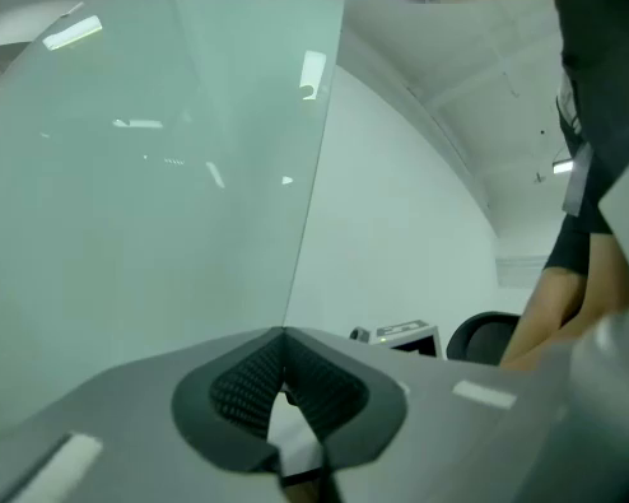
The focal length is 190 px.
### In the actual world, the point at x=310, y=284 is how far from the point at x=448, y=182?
1.33 m

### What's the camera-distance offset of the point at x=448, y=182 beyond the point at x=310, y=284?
0.61 m

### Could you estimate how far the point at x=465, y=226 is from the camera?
1.35 m

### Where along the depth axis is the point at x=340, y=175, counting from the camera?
0.73 m

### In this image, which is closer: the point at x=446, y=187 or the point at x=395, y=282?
The point at x=395, y=282

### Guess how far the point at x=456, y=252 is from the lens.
1.22 m

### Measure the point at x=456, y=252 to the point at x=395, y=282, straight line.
0.73 m

